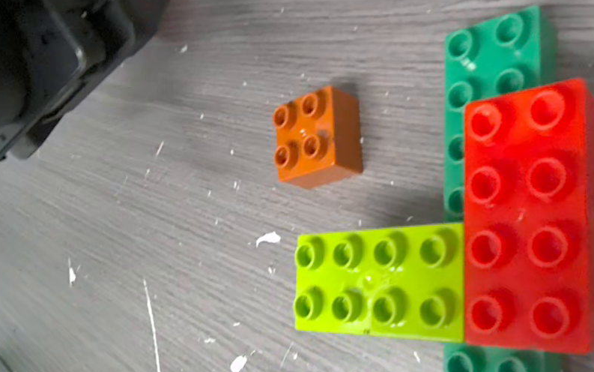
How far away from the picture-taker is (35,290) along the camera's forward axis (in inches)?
17.48

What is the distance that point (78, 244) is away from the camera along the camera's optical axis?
1.307 feet

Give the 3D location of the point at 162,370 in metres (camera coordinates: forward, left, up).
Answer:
(0.298, 0.078, -0.103)

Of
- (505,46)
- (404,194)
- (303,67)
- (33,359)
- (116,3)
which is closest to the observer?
(505,46)

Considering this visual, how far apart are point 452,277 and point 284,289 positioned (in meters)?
0.113

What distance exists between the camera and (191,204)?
30.1 centimetres

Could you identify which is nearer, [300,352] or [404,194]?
[404,194]

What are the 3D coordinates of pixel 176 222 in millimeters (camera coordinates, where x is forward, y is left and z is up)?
(309, 70, -22)

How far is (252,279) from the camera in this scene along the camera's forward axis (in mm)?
255

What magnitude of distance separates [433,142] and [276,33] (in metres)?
0.113

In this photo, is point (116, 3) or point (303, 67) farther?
point (303, 67)

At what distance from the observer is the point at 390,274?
0.503 ft

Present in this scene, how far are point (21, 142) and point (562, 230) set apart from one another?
230 mm

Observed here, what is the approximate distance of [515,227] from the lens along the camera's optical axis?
0.128 meters

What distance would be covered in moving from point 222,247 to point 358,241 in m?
0.128

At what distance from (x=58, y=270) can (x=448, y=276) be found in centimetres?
36.2

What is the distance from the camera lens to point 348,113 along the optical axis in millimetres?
214

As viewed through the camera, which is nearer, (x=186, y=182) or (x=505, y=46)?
(x=505, y=46)

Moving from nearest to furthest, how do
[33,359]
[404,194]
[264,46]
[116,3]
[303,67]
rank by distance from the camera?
[404,194]
[116,3]
[303,67]
[264,46]
[33,359]

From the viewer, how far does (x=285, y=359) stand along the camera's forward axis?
23.1 cm

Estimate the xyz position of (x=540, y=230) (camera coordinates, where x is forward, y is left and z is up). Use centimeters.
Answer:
(12.0, -6.1, -1.1)

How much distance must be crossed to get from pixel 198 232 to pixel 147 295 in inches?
2.43

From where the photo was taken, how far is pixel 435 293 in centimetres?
13.8
